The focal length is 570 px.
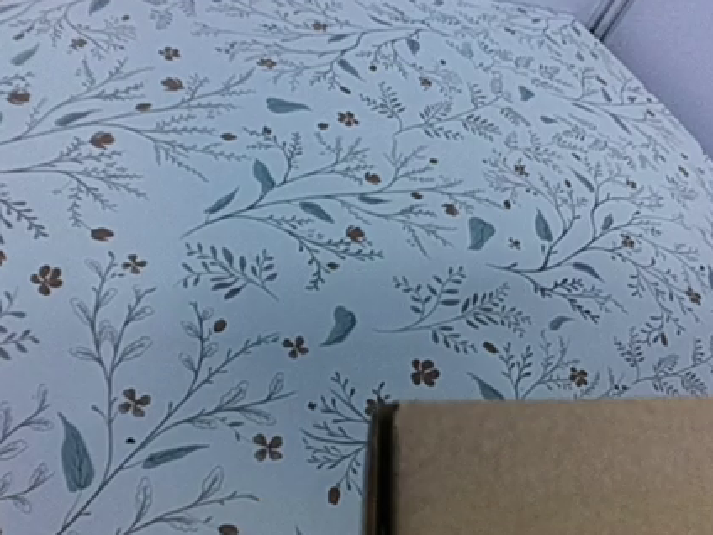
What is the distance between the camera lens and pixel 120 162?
0.314m

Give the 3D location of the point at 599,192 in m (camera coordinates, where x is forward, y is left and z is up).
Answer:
(0.461, -0.208, 0.066)

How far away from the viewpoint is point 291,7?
1.595ft

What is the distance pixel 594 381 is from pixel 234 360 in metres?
0.215

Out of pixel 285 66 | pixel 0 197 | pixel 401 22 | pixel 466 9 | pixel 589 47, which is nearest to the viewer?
pixel 0 197

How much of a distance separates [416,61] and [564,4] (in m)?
0.394

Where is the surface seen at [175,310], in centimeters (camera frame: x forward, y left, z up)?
(27.0, 8.8, -2.0)

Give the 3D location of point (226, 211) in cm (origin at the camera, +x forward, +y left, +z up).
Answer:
(31.7, 7.3, 3.2)

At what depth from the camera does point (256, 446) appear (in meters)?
0.241

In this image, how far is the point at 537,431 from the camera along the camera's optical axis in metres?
0.056

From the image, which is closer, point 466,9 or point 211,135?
point 211,135

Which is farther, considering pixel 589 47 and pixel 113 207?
pixel 589 47

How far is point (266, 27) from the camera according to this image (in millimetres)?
451

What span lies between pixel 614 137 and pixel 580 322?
11.04 inches

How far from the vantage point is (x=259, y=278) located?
11.67 inches

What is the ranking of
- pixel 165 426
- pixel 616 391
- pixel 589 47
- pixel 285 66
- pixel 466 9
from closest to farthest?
pixel 165 426
pixel 616 391
pixel 285 66
pixel 466 9
pixel 589 47

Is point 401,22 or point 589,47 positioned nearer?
point 401,22

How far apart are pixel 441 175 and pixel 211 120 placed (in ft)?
0.533

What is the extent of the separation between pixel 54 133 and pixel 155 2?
0.183m

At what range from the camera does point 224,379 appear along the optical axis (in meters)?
0.256

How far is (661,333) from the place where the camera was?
0.376 meters

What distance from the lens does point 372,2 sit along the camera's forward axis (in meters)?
0.543

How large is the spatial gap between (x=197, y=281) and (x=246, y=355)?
0.048 m
